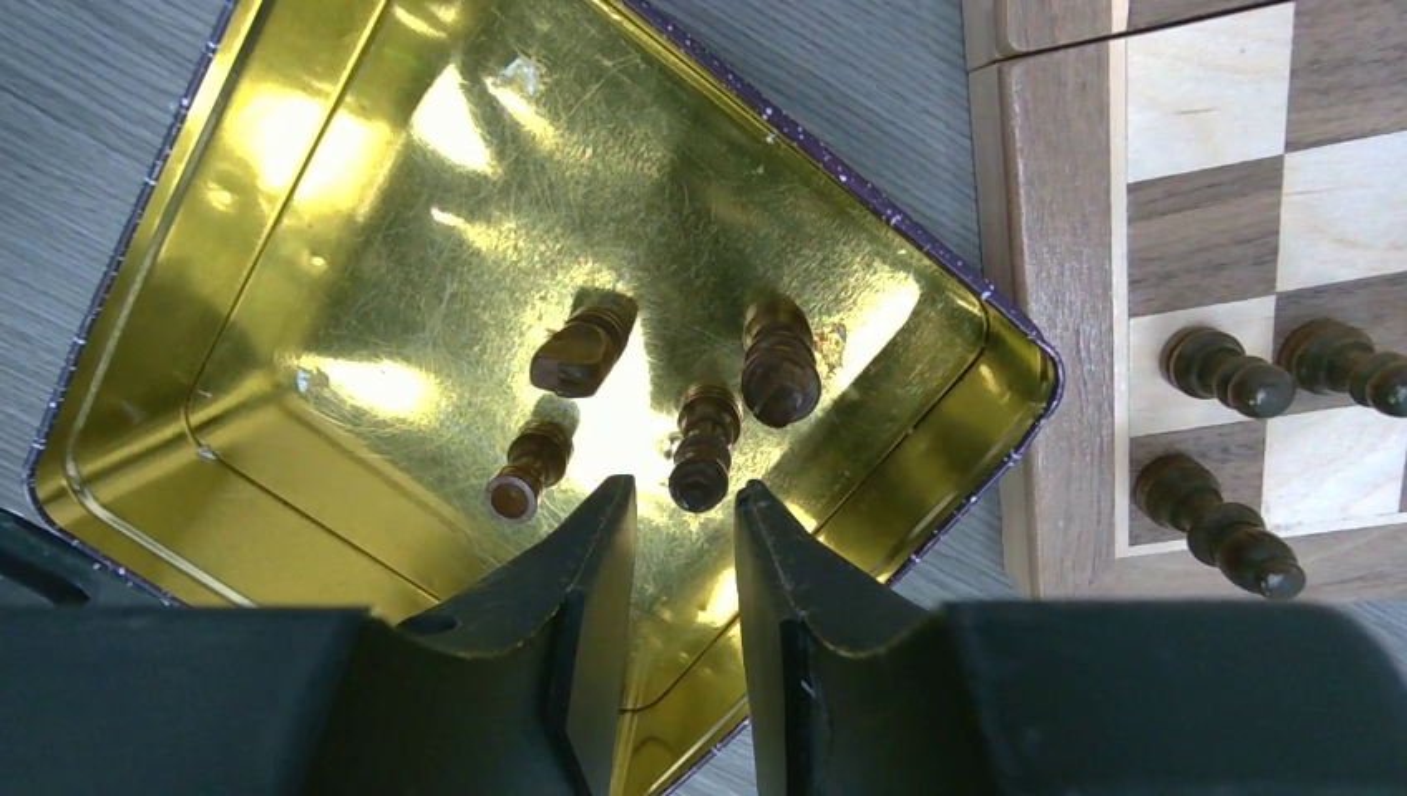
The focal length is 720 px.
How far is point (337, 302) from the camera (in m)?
0.19
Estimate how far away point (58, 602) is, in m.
0.23
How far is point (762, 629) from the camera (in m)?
0.09
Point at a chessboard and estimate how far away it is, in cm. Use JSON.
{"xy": [1193, 145], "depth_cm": 14.7}
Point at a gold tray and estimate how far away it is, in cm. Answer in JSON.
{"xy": [452, 161], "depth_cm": 17.9}
